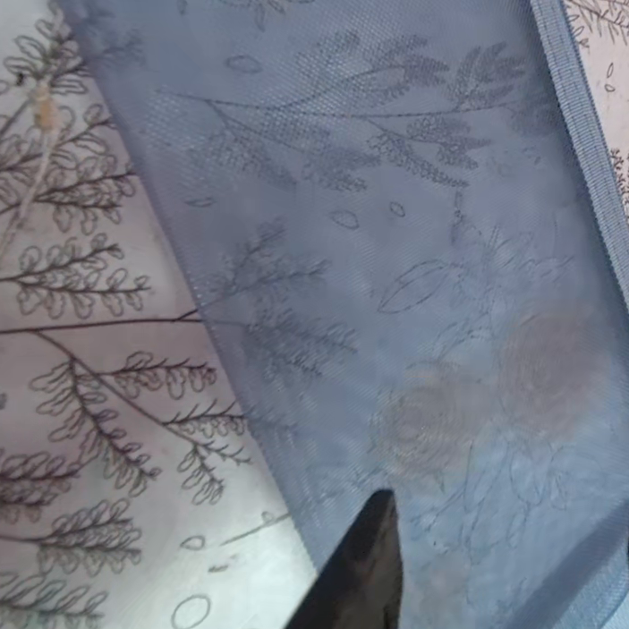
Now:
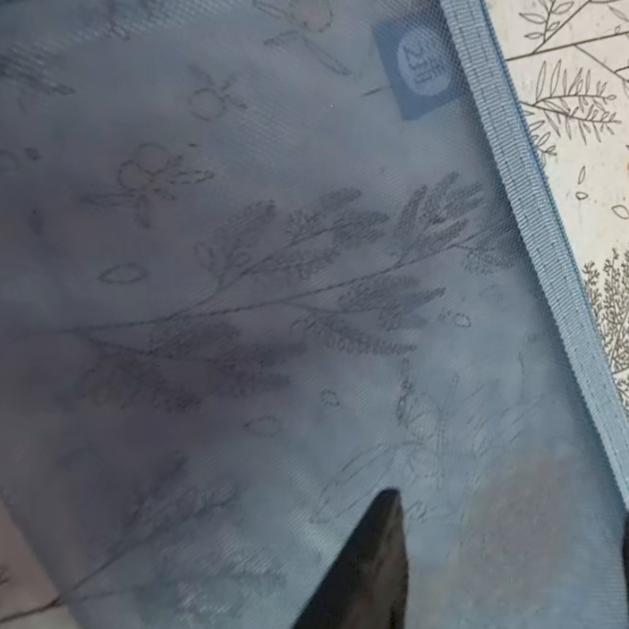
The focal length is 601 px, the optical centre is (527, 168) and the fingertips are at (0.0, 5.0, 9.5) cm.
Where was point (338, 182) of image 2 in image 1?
[409, 28]
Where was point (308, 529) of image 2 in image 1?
[376, 315]
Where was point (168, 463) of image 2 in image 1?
[270, 228]
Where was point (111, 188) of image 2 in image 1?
out of view
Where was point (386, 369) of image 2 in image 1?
[443, 197]
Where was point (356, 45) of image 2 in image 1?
out of view
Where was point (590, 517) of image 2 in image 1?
[612, 377]
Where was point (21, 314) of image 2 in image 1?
[169, 77]
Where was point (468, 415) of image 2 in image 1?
[509, 255]
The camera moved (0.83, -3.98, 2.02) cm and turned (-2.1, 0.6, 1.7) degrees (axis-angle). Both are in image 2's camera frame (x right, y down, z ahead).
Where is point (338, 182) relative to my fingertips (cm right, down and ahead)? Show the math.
In image 1: (409, 28)
Lens distortion: small
Corrected for the turn = (409, 28) rotated by (2.1, -0.6, -1.7) degrees = (397, 8)
Shift in y = 8 - 182 = -174 px
Pixels from centre = 8 - 168 = -160 px
Depth = (focal length · move down - pixels from centre · move ahead) / shift = (601 · (-3.98) - (-160) · 2.02) / (-174) = (-2391.98 - (-323.2)) / (-174) = -2068.78 / (-174) = 11.9 cm
Right of the camera = (x - centre x) · depth / focal length = (338 - 527) · 11.9 / 601 = -3.7 cm
Down from the camera = (y - centre y) · depth / focal length = (182 - 168) · 11.9 / 601 = 0.3 cm
From the fingertips = (right, down, depth) - fingertips = (-3.7, 0.3, 11.9) - (0.0, 5.0, 9.5) = (-3.7, -4.7, 2.4) cm
Between the fingers? no
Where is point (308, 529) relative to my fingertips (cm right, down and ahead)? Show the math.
In image 1: (376, 315)
Lens distortion: small
Corrected for the turn = (376, 315) rotated by (2.1, -0.6, -1.7) degrees = (375, 297)
Shift in y = 297 - 529 = -232 px
Pixels from centre = 297 - 168 = 129 px
Depth = (focal length · move down - pixels from centre · move ahead) / shift = (601 · (-3.98) - 129 · 2.02) / (-232) = (-2391.98 - 260.58) / (-232) = -2652.56 / (-232) = 11.4 cm
Right of the camera ≈ -4.1 cm
Down from the camera ≈ 6.4 cm
From the fingertips = (right, down, depth) - fingertips = (-4.1, 6.4, 11.4) - (0.0, 5.0, 9.5) = (-4.1, 1.4, 1.9) cm
Between the fingers? no
